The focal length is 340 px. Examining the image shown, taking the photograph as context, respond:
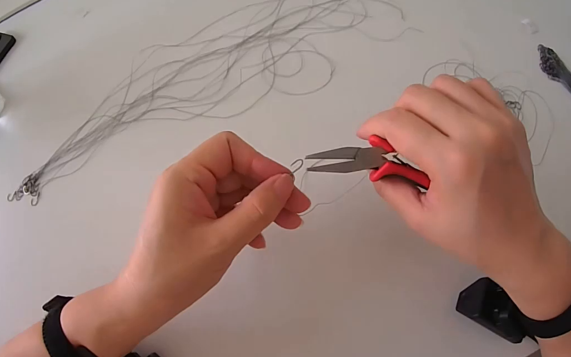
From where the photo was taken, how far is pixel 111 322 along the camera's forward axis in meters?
0.164

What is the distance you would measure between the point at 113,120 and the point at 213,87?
0.347 ft

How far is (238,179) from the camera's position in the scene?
0.215 m

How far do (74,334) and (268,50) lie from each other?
0.976ft

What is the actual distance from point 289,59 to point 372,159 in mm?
177

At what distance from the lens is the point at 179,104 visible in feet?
1.002

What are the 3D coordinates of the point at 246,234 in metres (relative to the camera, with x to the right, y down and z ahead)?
(-0.021, 0.030, 0.179)

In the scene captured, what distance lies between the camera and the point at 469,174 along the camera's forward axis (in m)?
0.143

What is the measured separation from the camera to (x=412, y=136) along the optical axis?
6.46 inches

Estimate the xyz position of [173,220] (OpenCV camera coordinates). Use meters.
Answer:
(-0.059, 0.022, 0.171)

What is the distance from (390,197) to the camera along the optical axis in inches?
7.61

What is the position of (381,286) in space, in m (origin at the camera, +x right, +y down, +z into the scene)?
(0.074, 0.081, 0.242)

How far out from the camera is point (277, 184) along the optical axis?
0.637 ft

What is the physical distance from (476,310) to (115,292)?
24.1cm

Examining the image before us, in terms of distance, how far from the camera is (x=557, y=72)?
31.6cm

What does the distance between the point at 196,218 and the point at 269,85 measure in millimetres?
176

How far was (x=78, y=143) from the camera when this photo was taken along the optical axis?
296 millimetres
